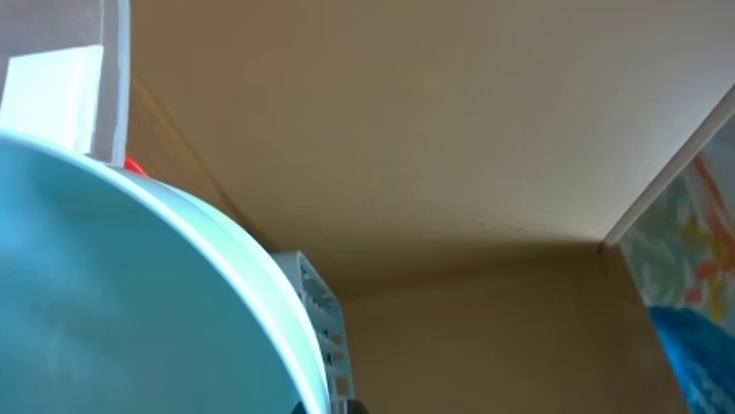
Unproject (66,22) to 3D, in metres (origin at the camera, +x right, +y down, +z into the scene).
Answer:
(-0.187, -0.115, 0.321)

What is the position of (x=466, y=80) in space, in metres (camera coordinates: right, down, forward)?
(0.118, -0.150, 0.651)

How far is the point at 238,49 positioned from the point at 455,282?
77.3cm

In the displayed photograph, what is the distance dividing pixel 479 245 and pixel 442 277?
156 millimetres

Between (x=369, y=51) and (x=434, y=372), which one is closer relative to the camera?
(x=369, y=51)

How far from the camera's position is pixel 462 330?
1130 mm

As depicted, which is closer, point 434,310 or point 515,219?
point 515,219

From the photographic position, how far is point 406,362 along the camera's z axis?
3.766ft

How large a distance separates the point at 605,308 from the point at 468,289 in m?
0.270

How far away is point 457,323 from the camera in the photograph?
1.138 metres

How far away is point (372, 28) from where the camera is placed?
572 millimetres

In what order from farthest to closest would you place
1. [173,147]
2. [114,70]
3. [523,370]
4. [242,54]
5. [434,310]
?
[434,310] → [523,370] → [173,147] → [242,54] → [114,70]

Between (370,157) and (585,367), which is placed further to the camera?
(585,367)

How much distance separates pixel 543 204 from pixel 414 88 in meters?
0.393

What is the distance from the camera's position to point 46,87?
30.3 cm

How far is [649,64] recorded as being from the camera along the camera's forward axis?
644 mm

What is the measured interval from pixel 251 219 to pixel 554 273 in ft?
2.073

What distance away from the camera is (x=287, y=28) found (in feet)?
1.830

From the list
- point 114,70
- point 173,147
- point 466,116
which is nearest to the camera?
point 114,70

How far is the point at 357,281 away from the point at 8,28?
878 millimetres

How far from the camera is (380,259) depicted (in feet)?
3.465

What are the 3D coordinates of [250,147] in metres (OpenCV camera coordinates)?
(-0.161, -0.080, 0.720)

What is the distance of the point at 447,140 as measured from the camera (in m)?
0.748
